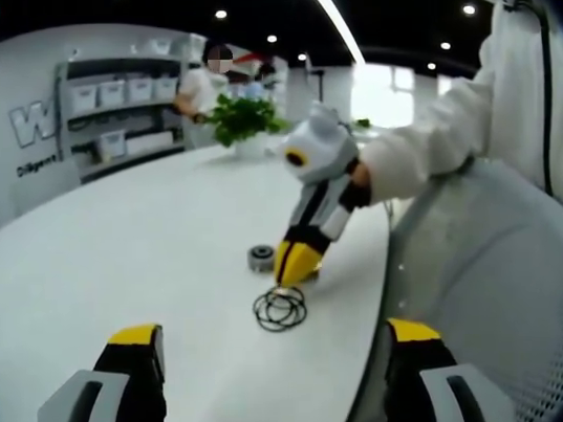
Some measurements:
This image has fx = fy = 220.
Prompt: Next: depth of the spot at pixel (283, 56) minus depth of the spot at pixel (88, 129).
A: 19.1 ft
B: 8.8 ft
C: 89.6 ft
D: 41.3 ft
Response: B: 8.8 ft

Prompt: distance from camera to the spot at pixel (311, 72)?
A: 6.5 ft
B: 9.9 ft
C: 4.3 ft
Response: A: 6.5 ft

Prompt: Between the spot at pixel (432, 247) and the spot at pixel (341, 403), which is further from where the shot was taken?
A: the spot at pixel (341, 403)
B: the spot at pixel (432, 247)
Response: B: the spot at pixel (432, 247)

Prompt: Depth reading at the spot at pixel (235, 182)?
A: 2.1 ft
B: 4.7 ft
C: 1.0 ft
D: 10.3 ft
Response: A: 2.1 ft

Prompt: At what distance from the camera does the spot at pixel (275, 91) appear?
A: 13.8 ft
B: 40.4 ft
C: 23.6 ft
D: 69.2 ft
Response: A: 13.8 ft

